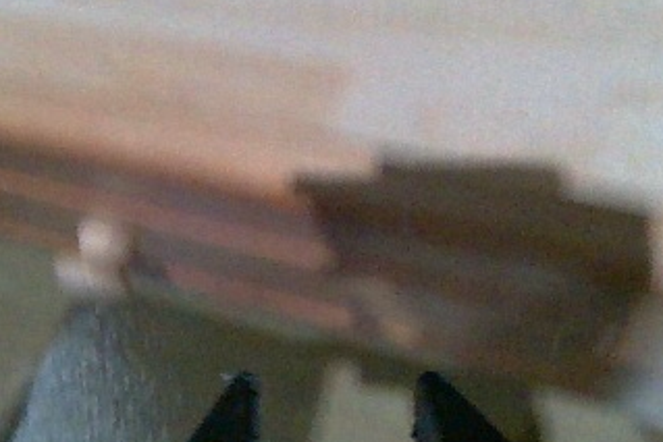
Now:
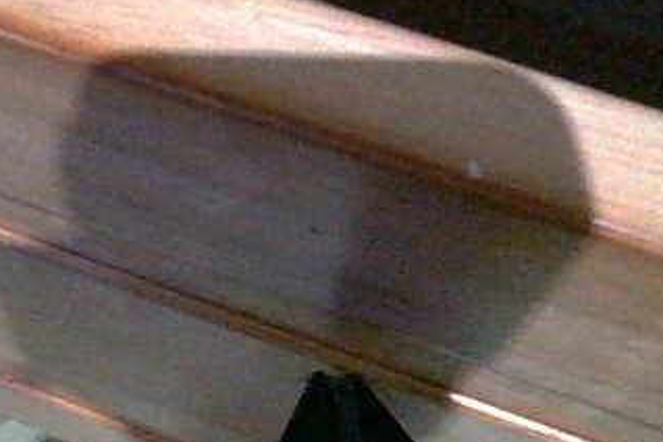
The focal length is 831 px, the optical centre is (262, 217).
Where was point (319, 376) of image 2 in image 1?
on the gripper
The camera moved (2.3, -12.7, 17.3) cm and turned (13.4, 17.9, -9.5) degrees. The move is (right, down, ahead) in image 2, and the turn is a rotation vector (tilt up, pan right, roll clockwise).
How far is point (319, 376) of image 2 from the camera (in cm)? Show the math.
Same point in image 1: it moves with the camera, so can't triangulate
Depth by eye ~ 9.2 cm
